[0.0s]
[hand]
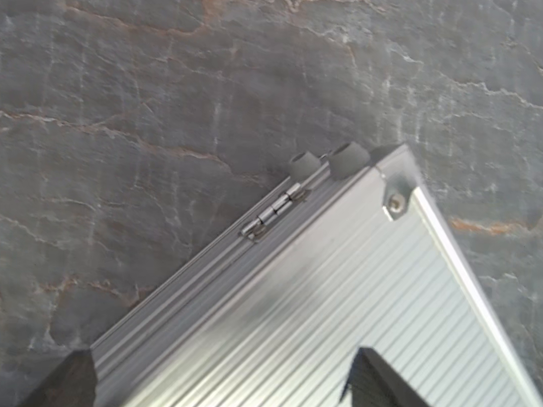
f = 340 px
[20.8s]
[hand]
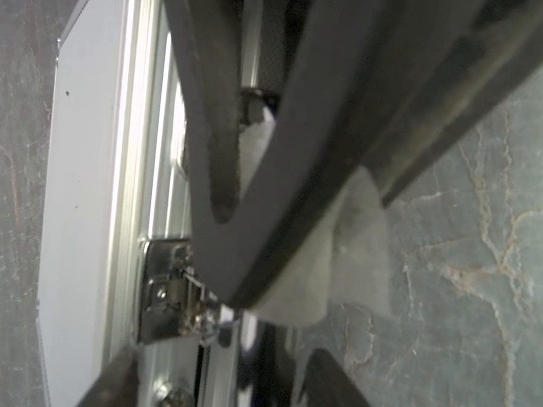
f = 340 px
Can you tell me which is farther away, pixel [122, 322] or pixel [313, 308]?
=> pixel [122, 322]
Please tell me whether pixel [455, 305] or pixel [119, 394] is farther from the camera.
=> pixel [455, 305]
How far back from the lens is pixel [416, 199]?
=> about 193 millimeters
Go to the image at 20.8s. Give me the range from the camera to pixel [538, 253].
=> about 176 millimeters
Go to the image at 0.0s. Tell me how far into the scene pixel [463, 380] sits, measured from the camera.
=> about 177 millimeters
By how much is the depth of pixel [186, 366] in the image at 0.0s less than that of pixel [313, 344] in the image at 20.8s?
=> 114 millimeters
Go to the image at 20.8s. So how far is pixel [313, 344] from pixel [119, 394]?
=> about 161 millimeters
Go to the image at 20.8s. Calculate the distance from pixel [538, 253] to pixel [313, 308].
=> about 155 millimeters
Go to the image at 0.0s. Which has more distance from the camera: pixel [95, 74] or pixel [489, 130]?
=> pixel [489, 130]
